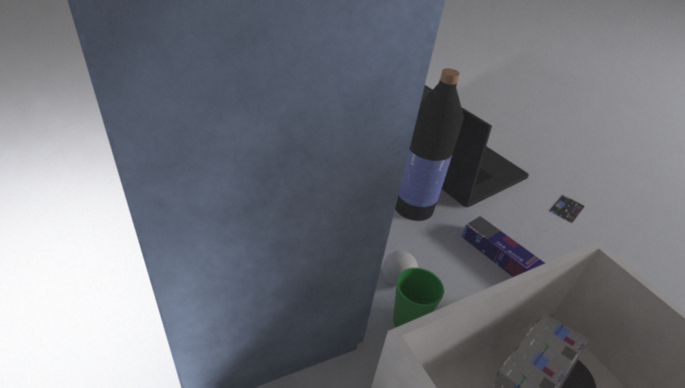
[request] camera to the card at 566,208 distance pls
[reply] 98.6 centimetres
[request] Which is the far one, the box at 499,247 or the cup at 418,292?
[reply] the box
[request] Tell me the distance between the camera and the bottle at 430,149.
[reply] 79.0 centimetres
[request] More than 100 centimetres between the camera and the surface at 207,353? Yes or no?
[reply] no
[request] The surface at 585,369 or the surface at 253,345, which one's closer?
[reply] the surface at 253,345
[request] What depth would a depth sensor at the camera report for the surface at 630,371?
[reply] 64.6 centimetres
[request] does the surface at 585,292 sit closer to the lens than the surface at 10,222 does
Yes or no?
[reply] yes
[request] i need the depth for the surface at 509,316
[reply] 64.4 centimetres
